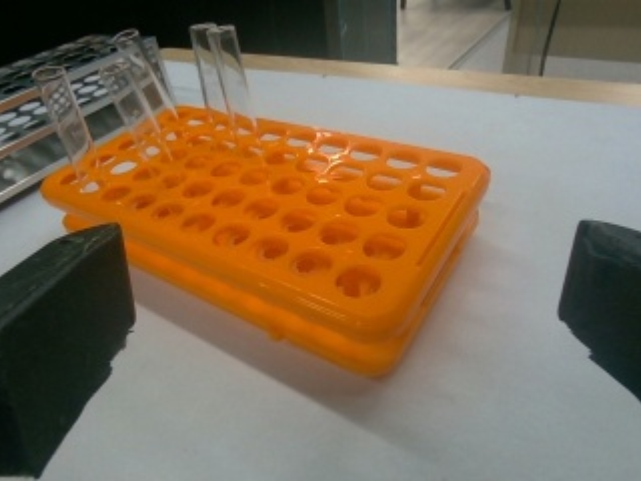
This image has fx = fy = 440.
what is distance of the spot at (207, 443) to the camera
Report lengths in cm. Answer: roughly 17.8cm
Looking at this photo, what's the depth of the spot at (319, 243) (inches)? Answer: roughly 7.5in
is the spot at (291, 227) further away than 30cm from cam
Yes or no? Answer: no
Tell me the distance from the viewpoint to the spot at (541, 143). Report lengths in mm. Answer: roughly 323mm
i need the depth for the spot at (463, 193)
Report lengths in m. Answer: roughly 0.207m
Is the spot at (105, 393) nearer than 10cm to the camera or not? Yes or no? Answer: no
